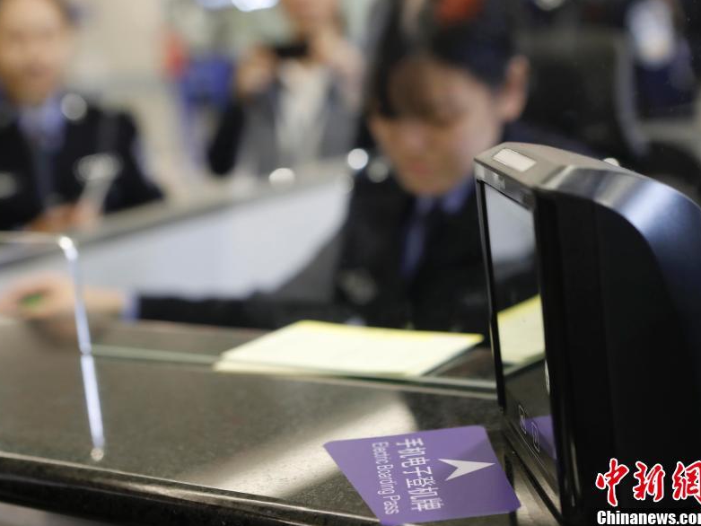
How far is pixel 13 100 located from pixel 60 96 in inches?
12.1

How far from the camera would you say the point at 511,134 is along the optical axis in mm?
1178

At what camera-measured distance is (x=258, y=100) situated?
10.7 feet

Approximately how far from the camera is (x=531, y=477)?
0.53m

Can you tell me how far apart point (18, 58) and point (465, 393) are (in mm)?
2580

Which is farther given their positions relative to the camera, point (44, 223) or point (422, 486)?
point (44, 223)

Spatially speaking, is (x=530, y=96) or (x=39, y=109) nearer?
(x=530, y=96)

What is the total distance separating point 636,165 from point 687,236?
2.27 feet

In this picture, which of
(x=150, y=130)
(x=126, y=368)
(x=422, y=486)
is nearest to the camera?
(x=422, y=486)

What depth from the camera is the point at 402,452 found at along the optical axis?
577mm

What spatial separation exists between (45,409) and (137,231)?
4.47 feet

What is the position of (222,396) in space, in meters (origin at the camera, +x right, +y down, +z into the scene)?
(-0.10, 0.11, 0.74)

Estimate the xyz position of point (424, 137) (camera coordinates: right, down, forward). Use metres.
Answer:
(0.13, -0.21, 1.56)

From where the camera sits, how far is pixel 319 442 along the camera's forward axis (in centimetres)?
62

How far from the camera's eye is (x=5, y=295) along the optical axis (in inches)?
47.3

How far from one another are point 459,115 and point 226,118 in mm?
1899

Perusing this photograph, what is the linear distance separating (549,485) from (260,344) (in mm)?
434

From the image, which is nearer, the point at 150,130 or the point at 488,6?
the point at 488,6

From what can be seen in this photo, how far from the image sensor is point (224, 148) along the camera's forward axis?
312cm

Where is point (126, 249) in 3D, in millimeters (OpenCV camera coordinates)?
(-497, -29, 2026)

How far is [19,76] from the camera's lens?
2.92m

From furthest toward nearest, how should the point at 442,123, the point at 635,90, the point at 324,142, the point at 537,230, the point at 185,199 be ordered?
1. the point at 324,142
2. the point at 185,199
3. the point at 442,123
4. the point at 635,90
5. the point at 537,230

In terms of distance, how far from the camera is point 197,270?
91.0 inches
